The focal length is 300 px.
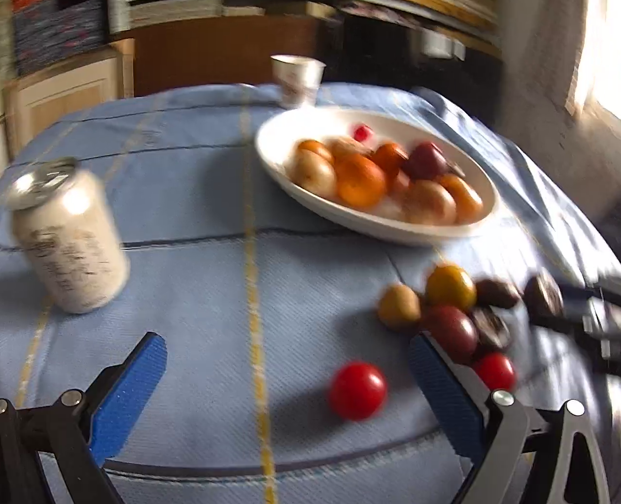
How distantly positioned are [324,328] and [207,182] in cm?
18.4

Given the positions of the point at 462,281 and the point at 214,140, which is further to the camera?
the point at 214,140

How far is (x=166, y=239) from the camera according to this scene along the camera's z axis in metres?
0.213

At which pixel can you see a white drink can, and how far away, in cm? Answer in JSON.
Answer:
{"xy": [71, 239], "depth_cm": 12.0}

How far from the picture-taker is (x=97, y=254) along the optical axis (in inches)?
5.57

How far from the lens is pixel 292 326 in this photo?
175 millimetres

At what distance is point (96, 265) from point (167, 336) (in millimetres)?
61

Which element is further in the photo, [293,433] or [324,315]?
[324,315]

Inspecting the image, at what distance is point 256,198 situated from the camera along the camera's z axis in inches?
10.18

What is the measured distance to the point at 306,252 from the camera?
21.9cm

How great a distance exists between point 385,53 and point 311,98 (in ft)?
2.947

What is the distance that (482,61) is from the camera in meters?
1.105

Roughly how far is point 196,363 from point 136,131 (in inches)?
14.27

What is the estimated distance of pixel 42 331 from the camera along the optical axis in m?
0.137

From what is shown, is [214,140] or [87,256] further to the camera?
[214,140]

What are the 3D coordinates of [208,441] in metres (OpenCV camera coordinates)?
(-0.049, 0.095, 0.120)

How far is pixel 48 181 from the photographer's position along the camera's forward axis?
114 millimetres

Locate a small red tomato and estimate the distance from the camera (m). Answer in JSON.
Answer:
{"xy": [357, 397], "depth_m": 0.126}

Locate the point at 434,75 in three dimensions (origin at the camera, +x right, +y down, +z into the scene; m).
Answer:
(0.599, -0.822, 1.142)
